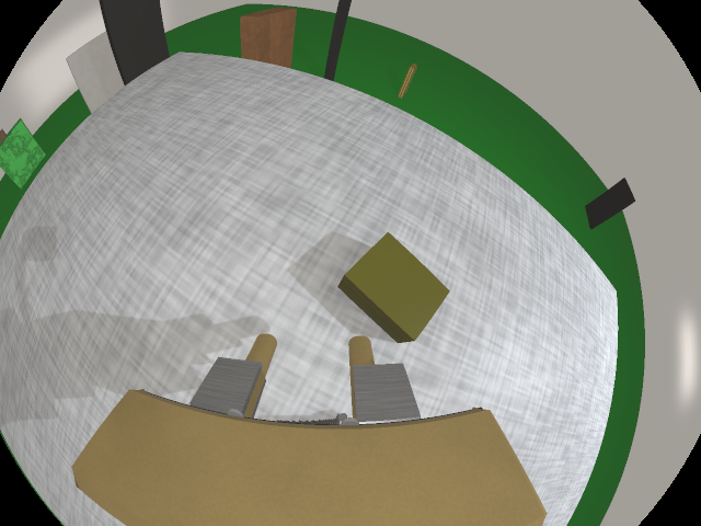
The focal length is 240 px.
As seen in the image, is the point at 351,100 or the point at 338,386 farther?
the point at 351,100

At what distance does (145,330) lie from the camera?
12.8 cm

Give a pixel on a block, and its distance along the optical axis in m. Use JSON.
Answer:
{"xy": [394, 289], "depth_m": 0.150}

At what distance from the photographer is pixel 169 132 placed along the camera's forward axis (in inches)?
7.60

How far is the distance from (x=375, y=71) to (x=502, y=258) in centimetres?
226.7

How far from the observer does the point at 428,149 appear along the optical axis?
252 mm

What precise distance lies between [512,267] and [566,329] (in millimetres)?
125

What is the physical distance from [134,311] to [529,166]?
2.593m

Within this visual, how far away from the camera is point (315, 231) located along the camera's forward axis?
0.604 feet

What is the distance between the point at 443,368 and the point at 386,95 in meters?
1.950

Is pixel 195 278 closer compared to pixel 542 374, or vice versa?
pixel 195 278

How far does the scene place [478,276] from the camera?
20.1cm

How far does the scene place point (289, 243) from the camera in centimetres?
17.6

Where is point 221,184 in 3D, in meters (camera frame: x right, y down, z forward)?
(-0.112, -0.068, 0.182)

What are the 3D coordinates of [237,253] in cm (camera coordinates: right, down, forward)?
(-8.3, -0.7, 16.5)

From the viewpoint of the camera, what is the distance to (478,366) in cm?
17.1

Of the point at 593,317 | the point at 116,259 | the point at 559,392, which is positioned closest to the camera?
the point at 116,259

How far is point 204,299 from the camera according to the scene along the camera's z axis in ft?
0.486
